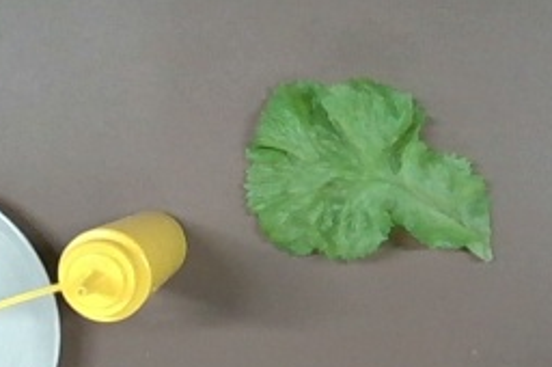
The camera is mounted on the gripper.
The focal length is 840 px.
From the viewpoint of this photo, the leaf is 52.5 centimeters away.
The leaf measures 14.2 centimeters across.
